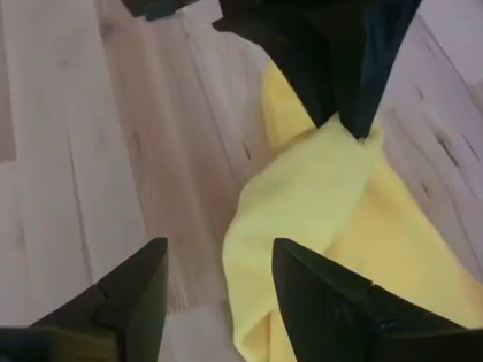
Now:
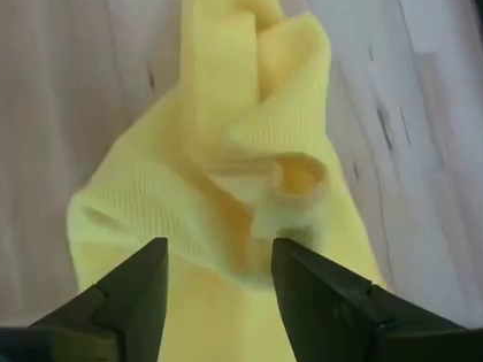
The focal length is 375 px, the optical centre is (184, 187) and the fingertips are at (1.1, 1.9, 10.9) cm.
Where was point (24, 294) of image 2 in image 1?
[189, 298]
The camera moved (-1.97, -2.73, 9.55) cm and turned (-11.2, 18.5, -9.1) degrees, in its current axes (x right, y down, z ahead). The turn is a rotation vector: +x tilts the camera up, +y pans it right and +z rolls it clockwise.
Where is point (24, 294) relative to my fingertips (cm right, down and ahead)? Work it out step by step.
Same point in image 1: (189, 298)
Lens distortion: small
Corrected for the turn = (189, 298) rotated by (11.2, -18.5, 9.1) degrees = (54, 215)
Parallax in y = 215 − 294 = -79 px
Pixels from centre = 215 − 187 = 28 px
Depth = (focal length × move down − pixels from centre × move ahead) / parallax = (375 × (-2.73) − 28 × 9.55) / (-79) = (-1023.75 − 267.4) / (-79) = -1291.15 / (-79) = 16.3 cm
Right of the camera = (x − centre x) × depth / focal length = (24 − 184) × 16.3 / 375 = -7.0 cm
Down from the camera = (y − centre y) × depth / focal length = (294 − 187) × 16.3 / 375 = 4.7 cm
From the fingertips = (right, down, depth) − fingertips = (-7.0, 4.7, 16.3) − (1.1, 1.9, 10.9) = (-8.1, 2.8, 5.4) cm
If I closed now, would that point be between the fingertips? no
